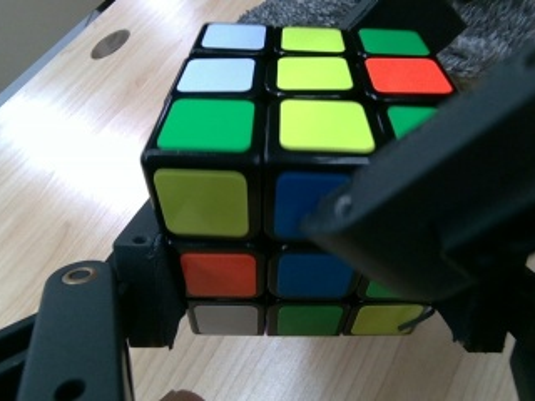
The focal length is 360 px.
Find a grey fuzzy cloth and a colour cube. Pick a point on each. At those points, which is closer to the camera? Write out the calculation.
Grey fuzzy cloth: at (507, 24), depth ~ 18.5 cm
Colour cube: at (295, 97), depth ~ 6.0 cm
Depths: 6.0 < 18.5
Closer: colour cube
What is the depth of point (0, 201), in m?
0.288
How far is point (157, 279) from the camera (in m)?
0.072
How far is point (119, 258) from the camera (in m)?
0.071
